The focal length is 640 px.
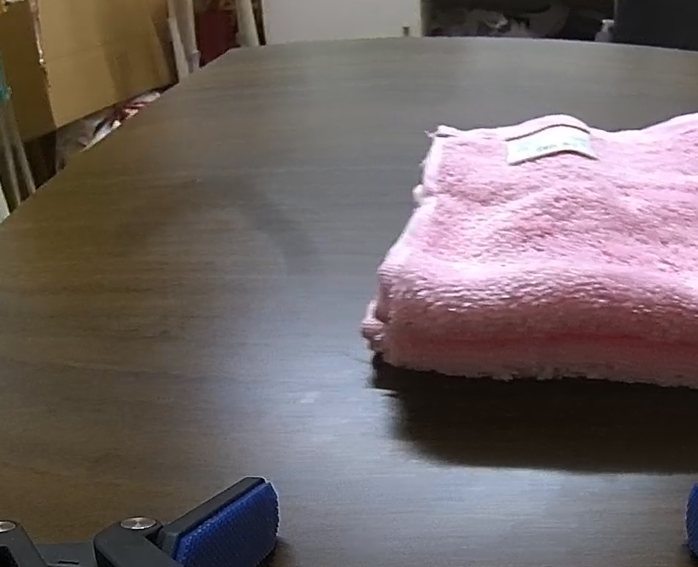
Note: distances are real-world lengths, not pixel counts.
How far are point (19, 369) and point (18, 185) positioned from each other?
50.50 inches

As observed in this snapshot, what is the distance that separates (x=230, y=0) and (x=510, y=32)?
0.803m

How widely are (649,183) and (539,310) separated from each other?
0.109 meters

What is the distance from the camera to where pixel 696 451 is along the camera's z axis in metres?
0.157

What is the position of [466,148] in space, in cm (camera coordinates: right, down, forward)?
(5.3, -6.3, 28.6)

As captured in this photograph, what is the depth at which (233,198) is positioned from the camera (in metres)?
0.332

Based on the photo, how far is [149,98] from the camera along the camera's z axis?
173.3 centimetres

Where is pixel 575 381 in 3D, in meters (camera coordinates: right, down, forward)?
(0.070, 0.031, 0.189)

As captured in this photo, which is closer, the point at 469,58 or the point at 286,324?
the point at 286,324

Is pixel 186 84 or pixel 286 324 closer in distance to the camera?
pixel 286 324

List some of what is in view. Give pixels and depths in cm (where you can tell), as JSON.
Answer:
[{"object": "dark table", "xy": [128, 300], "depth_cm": 26.1}, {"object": "pink towel", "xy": [618, 259]}]

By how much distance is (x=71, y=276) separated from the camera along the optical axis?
28.8 centimetres

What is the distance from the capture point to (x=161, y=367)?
0.721 feet

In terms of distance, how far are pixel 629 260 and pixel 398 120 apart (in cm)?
23.6

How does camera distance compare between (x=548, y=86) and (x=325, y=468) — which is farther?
(x=548, y=86)

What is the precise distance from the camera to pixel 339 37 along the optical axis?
5.285 ft

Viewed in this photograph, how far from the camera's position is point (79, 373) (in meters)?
0.224

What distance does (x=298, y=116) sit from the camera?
436mm
